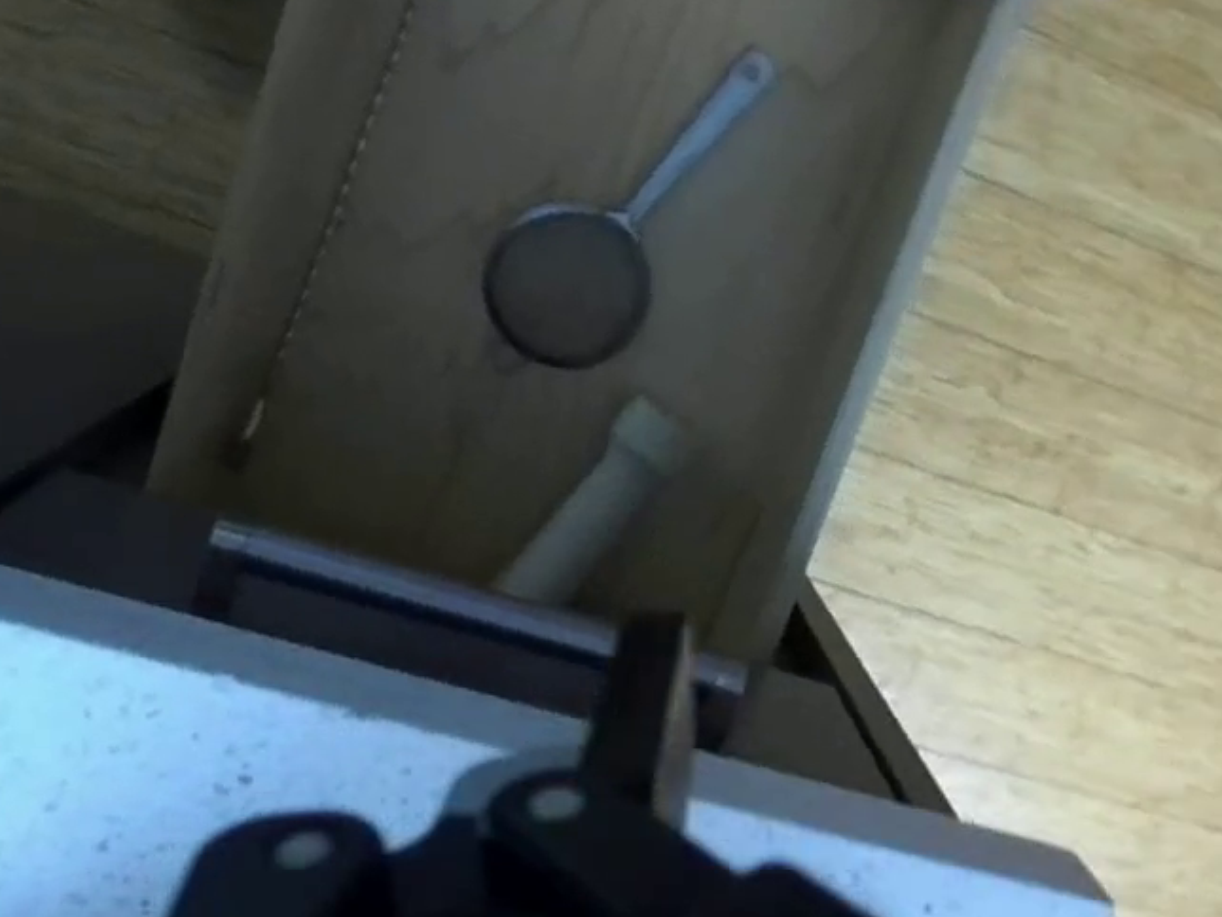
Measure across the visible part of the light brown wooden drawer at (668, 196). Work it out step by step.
Physical size ≈ 28.1 cm
Edges: (268, 76), (915, 271)
Apparent size = √((915 − 268)² + (271 − 76)²) = 676 px
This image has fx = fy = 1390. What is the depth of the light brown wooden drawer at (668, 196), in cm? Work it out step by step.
Depth = focal length × physical size ÷ apparent size = 1390 × 28.1 ÷ 676 = 57.8 cm
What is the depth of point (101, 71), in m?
1.21
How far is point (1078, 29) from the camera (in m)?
1.46
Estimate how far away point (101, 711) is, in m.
0.35
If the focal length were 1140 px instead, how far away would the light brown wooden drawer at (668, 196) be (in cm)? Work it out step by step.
Depth = focal length × physical size ÷ apparent size = 1140 × 28.1 ÷ 676 = 47.4 cm
